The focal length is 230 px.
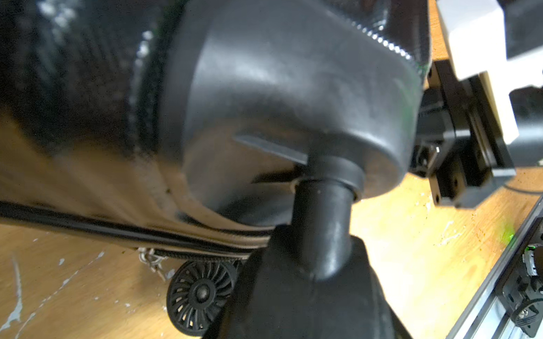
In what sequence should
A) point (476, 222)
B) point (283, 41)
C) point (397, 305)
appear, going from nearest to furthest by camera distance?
1. point (283, 41)
2. point (397, 305)
3. point (476, 222)

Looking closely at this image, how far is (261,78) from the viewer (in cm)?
4.7

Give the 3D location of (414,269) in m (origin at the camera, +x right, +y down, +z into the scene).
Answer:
(0.181, 0.118, 0.284)

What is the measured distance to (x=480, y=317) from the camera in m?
0.287

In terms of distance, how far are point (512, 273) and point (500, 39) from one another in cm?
38.9

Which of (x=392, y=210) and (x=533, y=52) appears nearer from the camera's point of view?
(x=533, y=52)

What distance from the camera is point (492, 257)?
0.324 meters

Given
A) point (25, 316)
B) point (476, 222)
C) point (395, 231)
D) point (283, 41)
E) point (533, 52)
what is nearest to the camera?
point (283, 41)

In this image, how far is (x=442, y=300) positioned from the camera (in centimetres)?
28.2

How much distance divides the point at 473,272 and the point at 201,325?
1.172 ft

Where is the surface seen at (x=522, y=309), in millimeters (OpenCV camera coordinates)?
(341, 179, 291)

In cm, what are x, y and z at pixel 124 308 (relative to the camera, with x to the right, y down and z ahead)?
(-11.8, 10.6, 20.8)

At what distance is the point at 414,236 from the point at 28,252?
1.276 feet

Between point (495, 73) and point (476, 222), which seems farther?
point (476, 222)

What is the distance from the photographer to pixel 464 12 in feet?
0.299

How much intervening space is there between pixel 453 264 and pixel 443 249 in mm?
23

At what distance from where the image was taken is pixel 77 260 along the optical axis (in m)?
0.209

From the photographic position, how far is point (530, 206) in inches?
14.97

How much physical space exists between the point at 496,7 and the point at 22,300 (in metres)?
0.331

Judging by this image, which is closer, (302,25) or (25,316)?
(302,25)

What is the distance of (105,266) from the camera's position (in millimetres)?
212

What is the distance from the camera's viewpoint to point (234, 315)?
0.052 metres

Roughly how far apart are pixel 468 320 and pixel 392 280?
4.86 inches
